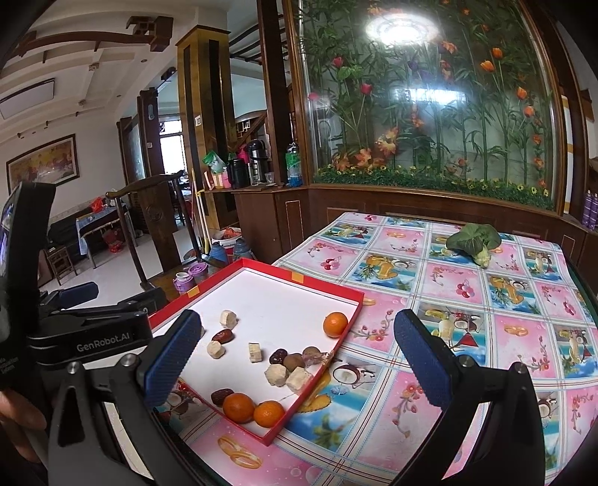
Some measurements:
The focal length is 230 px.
- Is point (375,313) nearer the camera than point (296,77), or is it the reverse?
Options: point (296,77) | point (375,313)
- point (375,313)
- What distance separates point (129,263) from the camera?
Options: 1.2 m | 5.1 m | 2.5 m
- 2.5 m
- At what distance from the camera does point (208,359) appear?
Options: 1.7 m | 0.5 m | 0.9 m | 0.3 m
- 0.3 m
- Measure the straight-line distance from point (129,263) to point (208,359).
Options: 2.1 m | 3.1 m
- 3.1 m
- What is the range offset of point (234,67) behind point (293,348)?
Options: 2.9 m | 30.3 m | 6.3 m | 13.8 m
- 2.9 m
- Find the distance between point (313,134) and the camera.
Options: 0.7 m | 3.0 m | 1.5 m | 0.4 m
- 1.5 m
- Tell me how far it is between point (296,77) and point (293,348).
Options: 0.8 m | 1.6 m
- 1.6 m
